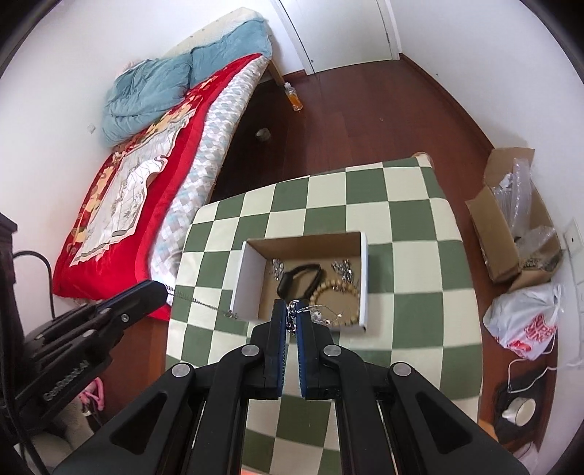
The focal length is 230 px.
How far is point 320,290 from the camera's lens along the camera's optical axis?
319 millimetres

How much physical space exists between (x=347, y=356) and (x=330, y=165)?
1.046 m

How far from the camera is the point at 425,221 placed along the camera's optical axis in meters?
0.304

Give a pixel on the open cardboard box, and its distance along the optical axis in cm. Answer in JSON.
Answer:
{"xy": [252, 270], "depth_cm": 34.1}

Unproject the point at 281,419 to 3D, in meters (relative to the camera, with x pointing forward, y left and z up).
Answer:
(0.257, 0.013, -0.246)

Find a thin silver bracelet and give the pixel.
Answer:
(321, 312)

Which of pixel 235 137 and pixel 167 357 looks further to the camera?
pixel 235 137

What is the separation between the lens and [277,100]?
60.69 inches

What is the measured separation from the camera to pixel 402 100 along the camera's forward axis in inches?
41.29

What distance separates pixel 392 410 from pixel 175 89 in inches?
74.10

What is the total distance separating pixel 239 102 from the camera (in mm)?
852

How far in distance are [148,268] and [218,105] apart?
2.441 feet

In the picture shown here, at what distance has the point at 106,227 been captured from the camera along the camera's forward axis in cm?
72.3

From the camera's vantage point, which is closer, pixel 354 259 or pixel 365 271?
pixel 365 271

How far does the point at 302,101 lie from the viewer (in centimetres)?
140.2

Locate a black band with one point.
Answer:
[300, 280]

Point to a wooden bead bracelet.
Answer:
(337,292)

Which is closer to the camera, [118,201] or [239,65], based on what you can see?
[118,201]

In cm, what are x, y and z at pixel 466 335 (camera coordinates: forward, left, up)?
(21.5, -23.4, -11.6)

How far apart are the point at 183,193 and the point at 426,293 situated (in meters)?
0.624

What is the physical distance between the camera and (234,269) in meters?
0.403
